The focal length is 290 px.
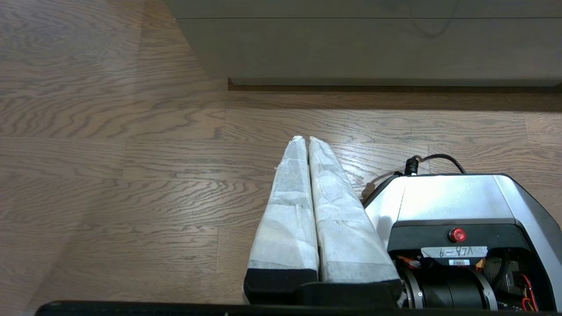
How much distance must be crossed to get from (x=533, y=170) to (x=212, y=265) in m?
0.99

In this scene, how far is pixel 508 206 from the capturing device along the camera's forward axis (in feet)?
1.93

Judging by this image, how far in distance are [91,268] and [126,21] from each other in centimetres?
81.4

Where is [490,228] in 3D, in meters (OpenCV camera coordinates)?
(0.431, 0.132, 0.582)

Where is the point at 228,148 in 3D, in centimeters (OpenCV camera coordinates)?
(-15.9, -4.6, 88.0)

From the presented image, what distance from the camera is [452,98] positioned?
89.8 cm

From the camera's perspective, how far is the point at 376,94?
0.90 metres

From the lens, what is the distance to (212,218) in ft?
2.76

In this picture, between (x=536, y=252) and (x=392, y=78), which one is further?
(x=392, y=78)

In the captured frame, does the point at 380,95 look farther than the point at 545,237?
Yes

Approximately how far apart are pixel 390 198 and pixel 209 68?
57.7 cm

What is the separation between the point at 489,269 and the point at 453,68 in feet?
1.68

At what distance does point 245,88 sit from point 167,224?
0.48 m

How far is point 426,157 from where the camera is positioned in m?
0.86

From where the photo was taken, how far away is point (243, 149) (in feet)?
2.88

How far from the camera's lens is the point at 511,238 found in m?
0.58

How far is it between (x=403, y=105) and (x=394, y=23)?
364 millimetres

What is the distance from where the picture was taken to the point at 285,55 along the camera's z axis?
71.9cm

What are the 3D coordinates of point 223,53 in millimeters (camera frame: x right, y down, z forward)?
(-142, -276, 712)

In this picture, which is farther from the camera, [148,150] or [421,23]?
[148,150]

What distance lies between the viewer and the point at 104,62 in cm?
95.5
